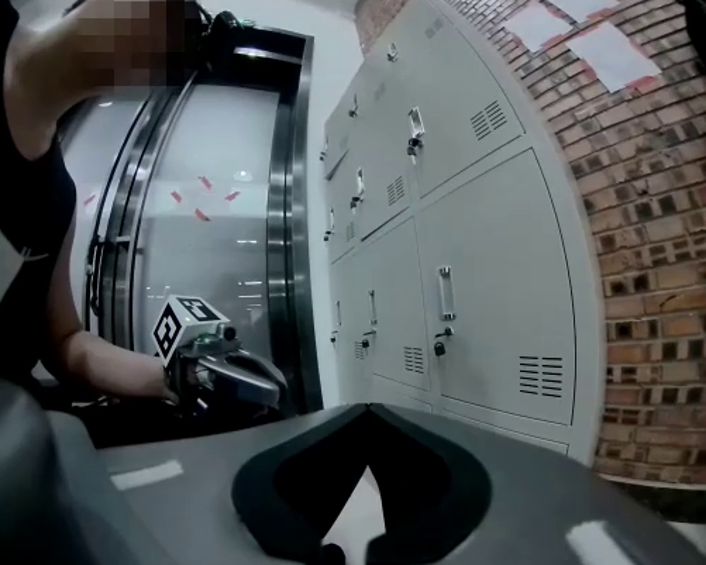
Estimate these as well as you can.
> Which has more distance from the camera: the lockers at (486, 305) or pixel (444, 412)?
pixel (444, 412)
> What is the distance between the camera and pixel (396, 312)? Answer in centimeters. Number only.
54.6
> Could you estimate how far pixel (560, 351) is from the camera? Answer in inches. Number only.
8.0
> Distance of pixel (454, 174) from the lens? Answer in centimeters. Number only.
38.1
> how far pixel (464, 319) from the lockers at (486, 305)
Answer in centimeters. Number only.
5.4
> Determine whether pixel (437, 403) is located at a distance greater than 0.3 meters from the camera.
yep
